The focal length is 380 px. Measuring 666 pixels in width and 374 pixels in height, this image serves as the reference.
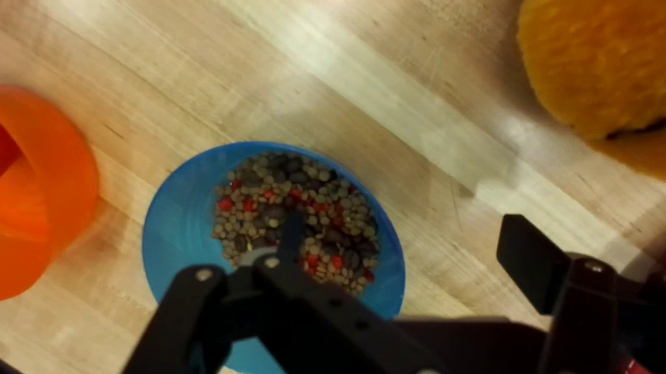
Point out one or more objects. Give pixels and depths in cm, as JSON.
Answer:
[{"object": "blue bowl", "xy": [179, 223], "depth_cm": 19.6}]

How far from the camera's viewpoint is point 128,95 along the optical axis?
206mm

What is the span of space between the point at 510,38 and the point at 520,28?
0.048 m

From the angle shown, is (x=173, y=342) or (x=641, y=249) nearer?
(x=173, y=342)

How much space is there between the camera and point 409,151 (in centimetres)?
19.2

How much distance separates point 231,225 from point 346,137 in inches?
3.20

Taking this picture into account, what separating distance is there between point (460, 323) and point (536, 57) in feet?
0.285

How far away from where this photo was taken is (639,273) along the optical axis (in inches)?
7.62

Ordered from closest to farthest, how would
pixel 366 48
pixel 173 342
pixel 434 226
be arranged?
pixel 173 342, pixel 366 48, pixel 434 226

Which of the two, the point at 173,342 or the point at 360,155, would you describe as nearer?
the point at 173,342

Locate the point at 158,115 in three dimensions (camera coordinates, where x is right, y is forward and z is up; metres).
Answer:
(-0.095, 0.207, 0.040)

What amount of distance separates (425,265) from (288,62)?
0.130 metres

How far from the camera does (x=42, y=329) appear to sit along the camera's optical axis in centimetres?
27.0

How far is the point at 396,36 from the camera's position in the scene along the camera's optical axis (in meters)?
0.176

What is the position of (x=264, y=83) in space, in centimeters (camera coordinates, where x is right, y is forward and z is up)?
(-3.5, 19.3, 5.3)

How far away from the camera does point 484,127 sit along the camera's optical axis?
18.3 centimetres

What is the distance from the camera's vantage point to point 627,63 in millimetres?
95

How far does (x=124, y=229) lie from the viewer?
23.4cm
